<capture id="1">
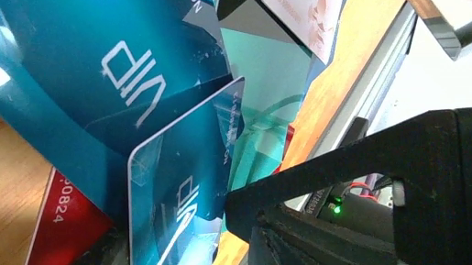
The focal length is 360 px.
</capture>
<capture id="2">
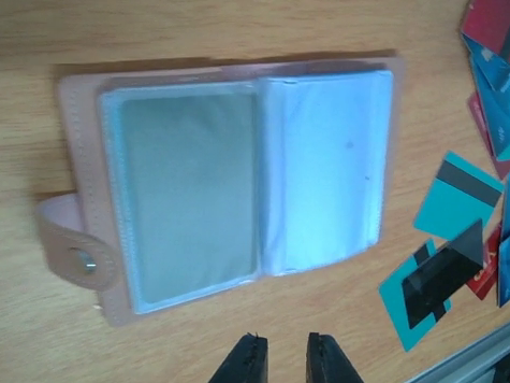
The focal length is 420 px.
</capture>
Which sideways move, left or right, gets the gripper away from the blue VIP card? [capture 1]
right

